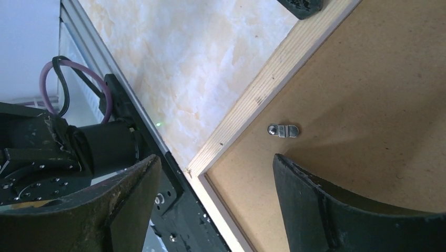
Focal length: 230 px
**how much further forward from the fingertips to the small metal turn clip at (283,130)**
0.9 cm

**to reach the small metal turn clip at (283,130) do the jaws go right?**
yes

